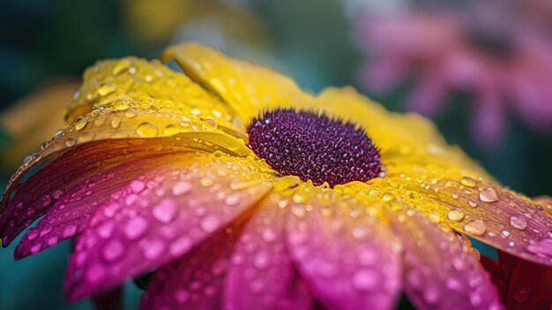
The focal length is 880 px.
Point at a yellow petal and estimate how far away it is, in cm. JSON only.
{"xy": [148, 93], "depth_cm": 11.4}
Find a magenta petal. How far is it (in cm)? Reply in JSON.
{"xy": [160, 219], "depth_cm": 8.7}
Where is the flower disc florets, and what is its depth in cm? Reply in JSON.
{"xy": [315, 147], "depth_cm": 11.0}
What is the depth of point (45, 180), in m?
0.097
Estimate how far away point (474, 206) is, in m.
0.103
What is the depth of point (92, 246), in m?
0.085
